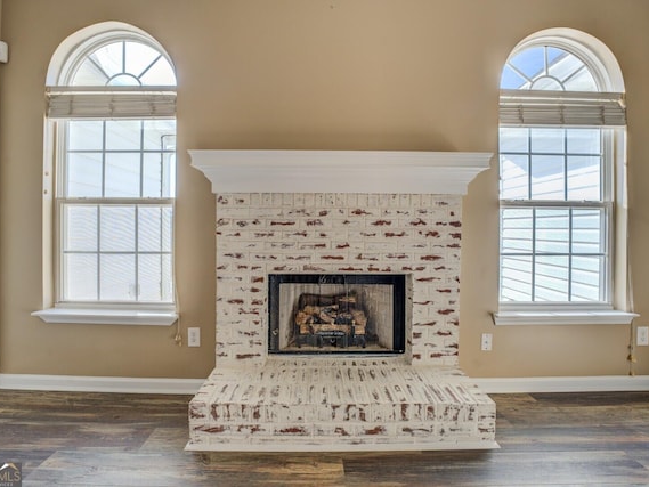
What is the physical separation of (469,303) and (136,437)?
2243mm

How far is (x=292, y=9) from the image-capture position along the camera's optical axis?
8.25ft

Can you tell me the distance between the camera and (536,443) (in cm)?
203

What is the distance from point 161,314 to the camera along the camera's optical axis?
2.54 m

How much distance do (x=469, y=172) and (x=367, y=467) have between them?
181 centimetres

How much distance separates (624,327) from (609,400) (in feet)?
1.78

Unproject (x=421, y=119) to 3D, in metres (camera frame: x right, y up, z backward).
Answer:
(0.67, 0.86, -2.58)

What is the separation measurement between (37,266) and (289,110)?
2084 mm

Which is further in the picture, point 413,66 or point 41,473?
point 413,66

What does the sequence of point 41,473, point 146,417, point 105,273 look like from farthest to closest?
point 105,273
point 146,417
point 41,473

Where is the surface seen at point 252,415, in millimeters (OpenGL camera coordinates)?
(-382, -911, -1938)

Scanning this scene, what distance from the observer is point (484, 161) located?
7.75 feet

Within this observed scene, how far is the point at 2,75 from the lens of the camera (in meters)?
2.51

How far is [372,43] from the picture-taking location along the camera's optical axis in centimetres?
255

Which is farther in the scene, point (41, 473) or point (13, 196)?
point (13, 196)

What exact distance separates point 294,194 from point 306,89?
0.75 meters

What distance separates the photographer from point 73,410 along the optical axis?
227cm

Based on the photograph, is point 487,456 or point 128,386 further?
point 128,386

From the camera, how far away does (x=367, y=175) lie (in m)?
2.36

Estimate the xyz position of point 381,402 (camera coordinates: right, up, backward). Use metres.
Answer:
(0.30, -0.85, -1.99)

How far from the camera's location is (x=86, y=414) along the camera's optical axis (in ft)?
7.27

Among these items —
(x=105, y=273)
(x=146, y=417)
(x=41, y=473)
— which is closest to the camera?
(x=41, y=473)

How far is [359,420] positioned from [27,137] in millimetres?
2873
